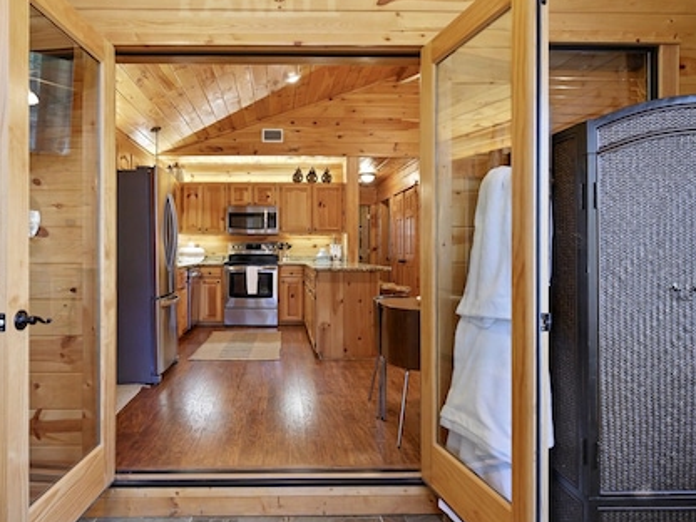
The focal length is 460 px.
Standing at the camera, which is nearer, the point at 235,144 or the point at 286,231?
the point at 235,144

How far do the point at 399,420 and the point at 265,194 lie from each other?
486 cm

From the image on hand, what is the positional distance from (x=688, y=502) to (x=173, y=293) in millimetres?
3848

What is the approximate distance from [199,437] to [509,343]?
6.03ft

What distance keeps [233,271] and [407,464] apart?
15.1 feet

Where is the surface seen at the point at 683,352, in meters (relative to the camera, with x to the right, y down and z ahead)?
(1.15, 0.31, 1.82)

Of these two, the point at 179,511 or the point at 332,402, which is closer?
the point at 179,511

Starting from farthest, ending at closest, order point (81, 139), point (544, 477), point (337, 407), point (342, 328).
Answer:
point (342, 328), point (337, 407), point (81, 139), point (544, 477)

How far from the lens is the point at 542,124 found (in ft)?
4.98

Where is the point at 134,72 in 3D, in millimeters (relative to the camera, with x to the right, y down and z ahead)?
(-1674, -1472, 3380)

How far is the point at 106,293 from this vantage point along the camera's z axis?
6.37ft

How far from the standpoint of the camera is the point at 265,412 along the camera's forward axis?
3188mm

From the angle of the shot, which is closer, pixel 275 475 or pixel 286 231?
pixel 275 475

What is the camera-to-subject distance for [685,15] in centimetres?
236

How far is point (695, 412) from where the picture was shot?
1839 millimetres

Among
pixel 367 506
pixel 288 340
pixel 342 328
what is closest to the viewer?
pixel 367 506

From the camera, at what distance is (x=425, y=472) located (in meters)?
2.23

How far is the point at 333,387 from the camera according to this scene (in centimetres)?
388

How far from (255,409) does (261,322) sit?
11.4 feet

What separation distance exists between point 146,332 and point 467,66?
323 cm

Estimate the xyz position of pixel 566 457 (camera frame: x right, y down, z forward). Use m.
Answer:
(0.78, 0.72, 1.87)

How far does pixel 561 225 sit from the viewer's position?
1849mm

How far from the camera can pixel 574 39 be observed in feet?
7.44
